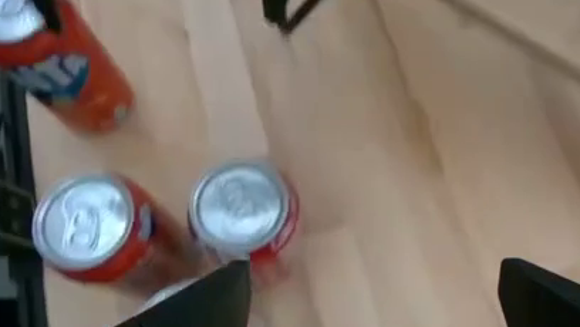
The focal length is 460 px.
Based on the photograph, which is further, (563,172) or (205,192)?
(563,172)

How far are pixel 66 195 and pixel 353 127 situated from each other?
0.23m

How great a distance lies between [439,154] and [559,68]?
0.464ft

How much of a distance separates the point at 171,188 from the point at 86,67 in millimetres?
110

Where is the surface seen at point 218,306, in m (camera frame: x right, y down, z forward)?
(-0.013, 0.026, 0.083)

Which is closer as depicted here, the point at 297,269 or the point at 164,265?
the point at 164,265

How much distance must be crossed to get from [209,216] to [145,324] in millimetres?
189

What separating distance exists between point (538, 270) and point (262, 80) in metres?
0.36

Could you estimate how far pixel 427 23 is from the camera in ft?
1.46

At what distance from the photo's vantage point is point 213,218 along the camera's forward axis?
25.9 centimetres

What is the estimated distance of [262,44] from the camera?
1.463 ft

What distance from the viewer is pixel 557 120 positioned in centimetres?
39.9

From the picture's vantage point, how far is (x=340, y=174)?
15.42 inches

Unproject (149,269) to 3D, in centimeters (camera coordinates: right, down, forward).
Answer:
(-8.4, 6.5, 28.8)

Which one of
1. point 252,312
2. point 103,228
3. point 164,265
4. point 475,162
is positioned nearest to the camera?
point 103,228

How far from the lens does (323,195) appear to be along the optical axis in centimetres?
38.5

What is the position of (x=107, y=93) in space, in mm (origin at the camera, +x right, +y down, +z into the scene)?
(-143, -55, 388)

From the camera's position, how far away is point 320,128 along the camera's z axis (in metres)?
0.41

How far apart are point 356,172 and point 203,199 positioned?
16.5 centimetres

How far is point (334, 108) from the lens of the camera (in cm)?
41.6

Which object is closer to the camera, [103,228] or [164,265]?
[103,228]

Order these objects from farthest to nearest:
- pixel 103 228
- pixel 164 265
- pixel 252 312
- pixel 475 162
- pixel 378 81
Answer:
pixel 378 81 → pixel 475 162 → pixel 252 312 → pixel 164 265 → pixel 103 228

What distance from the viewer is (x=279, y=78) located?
1.413 ft
